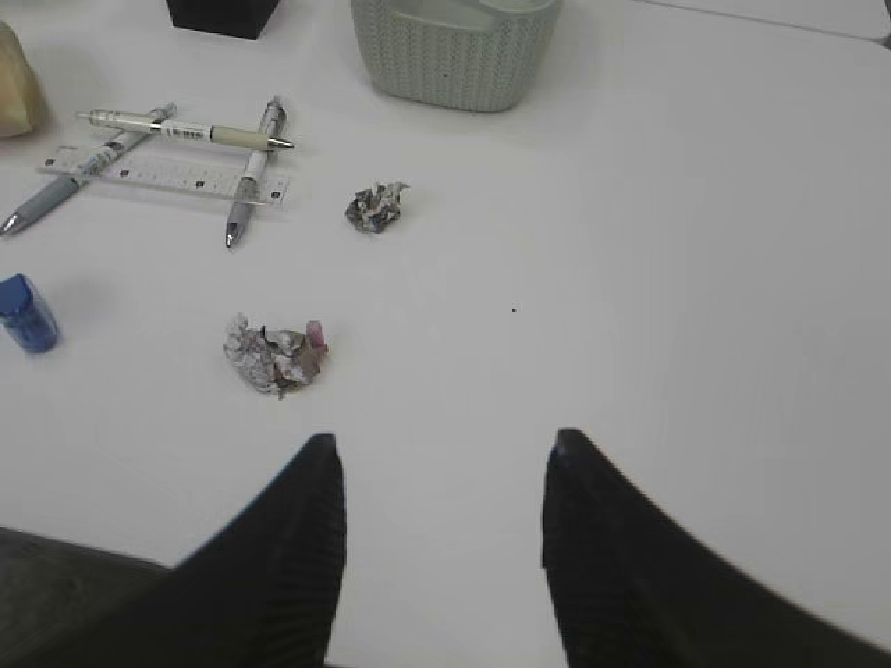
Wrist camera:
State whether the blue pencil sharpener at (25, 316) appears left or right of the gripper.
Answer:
left
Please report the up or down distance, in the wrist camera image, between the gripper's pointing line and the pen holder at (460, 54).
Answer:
3.6 cm up
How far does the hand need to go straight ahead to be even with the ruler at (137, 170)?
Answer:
about 34.9 cm
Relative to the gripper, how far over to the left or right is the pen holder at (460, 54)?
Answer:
2.1 cm to the right
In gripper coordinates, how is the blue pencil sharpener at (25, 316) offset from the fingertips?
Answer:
21.1 cm to the left, 7.8 cm down, 22.8 cm forward
